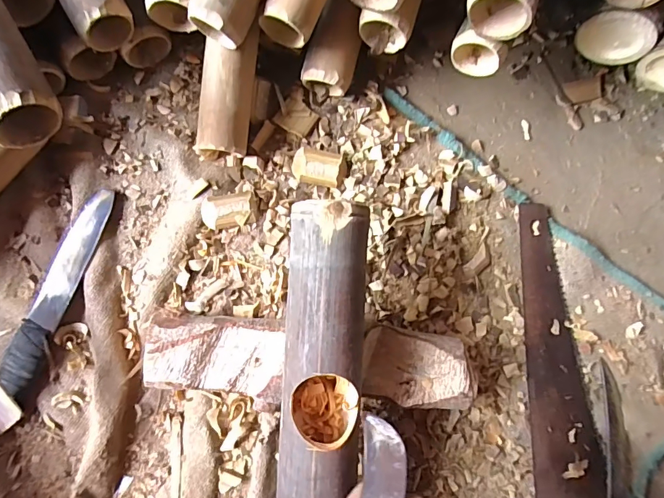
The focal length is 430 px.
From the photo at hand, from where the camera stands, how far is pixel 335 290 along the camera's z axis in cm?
36.1

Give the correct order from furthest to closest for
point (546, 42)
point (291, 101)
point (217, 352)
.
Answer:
1. point (546, 42)
2. point (291, 101)
3. point (217, 352)

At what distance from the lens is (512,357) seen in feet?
1.673

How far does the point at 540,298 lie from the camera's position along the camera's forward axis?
519mm

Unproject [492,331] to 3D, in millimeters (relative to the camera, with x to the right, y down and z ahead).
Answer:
(187, 97, 511)

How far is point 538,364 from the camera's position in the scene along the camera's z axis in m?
0.509

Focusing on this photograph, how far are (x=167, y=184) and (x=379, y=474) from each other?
0.360 meters

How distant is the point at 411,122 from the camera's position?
506 mm

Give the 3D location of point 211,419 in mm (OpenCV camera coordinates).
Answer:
(-125, 175, 432)

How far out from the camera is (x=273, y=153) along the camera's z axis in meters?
0.493

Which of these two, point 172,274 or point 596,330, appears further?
point 596,330

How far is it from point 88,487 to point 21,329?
6.71 inches

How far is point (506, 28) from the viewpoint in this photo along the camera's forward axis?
0.389m

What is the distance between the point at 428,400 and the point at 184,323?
0.827 feet

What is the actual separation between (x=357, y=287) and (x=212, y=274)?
178 millimetres

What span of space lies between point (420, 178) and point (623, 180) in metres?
0.270

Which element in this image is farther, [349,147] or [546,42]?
[546,42]

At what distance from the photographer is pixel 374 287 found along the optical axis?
49.1 centimetres

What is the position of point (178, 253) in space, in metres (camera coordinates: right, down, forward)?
(-0.167, 0.004, 0.450)

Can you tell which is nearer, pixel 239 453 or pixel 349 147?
pixel 239 453

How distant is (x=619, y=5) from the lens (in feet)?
1.436

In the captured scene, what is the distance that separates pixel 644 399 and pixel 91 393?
62.7 cm

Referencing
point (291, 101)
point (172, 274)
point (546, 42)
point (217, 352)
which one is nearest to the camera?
point (217, 352)
